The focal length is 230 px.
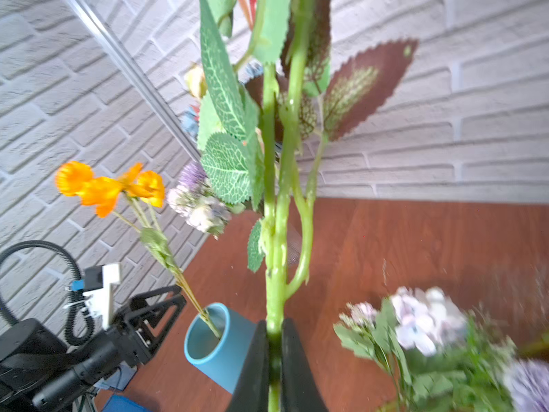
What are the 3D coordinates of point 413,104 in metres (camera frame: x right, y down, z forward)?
(0.245, -0.167, 0.400)

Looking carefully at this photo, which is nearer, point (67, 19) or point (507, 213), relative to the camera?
point (507, 213)

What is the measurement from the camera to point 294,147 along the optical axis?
3.10 inches

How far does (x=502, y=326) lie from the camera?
318 mm

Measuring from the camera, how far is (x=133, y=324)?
1.136 ft

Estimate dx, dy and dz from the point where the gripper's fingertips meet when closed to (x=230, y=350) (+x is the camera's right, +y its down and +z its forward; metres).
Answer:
(-0.057, 0.119, 0.196)

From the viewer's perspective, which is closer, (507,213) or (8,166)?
(507,213)

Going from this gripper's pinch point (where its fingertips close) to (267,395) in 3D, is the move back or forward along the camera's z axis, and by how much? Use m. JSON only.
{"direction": "back", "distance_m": 0.034}

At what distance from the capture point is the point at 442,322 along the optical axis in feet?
0.877

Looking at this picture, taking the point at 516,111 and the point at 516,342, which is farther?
the point at 516,111

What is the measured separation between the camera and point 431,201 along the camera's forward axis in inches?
19.11

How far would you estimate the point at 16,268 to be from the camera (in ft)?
1.851

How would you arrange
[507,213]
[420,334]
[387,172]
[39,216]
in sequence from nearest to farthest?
[420,334], [507,213], [387,172], [39,216]

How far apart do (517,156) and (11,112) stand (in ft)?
3.478

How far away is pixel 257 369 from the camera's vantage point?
2.62 inches

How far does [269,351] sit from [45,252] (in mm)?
789

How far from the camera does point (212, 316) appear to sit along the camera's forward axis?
1.129ft

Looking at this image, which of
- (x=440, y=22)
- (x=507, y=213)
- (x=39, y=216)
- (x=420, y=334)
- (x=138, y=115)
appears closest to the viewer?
(x=420, y=334)

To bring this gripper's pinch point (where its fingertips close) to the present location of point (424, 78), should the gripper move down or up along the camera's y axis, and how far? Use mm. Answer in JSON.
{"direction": "up", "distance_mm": 241}

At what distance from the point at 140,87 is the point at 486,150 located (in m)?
0.903

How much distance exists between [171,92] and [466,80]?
28.14 inches

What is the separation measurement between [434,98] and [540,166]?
207 mm

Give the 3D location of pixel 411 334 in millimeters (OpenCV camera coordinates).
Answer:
(164, 143, 274)

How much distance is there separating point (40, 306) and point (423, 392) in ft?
2.753

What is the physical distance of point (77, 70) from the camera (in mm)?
640

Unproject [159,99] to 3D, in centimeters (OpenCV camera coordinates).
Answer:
(-36.9, -32.0, 74.3)

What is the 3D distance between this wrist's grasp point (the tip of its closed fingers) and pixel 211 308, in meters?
0.280
